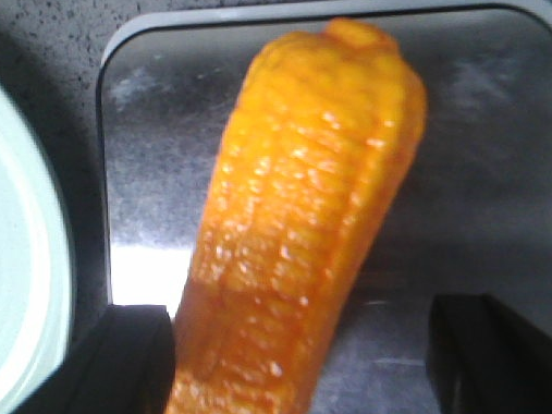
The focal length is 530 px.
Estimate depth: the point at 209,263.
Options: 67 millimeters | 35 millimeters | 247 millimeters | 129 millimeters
129 millimeters
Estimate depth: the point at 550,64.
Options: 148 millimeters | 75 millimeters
148 millimeters
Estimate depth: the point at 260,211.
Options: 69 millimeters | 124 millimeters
124 millimeters
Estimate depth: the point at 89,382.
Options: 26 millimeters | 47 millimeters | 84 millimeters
84 millimeters
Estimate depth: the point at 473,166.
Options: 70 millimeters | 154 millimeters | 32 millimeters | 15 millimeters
154 millimeters
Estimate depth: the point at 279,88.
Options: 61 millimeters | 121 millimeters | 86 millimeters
121 millimeters
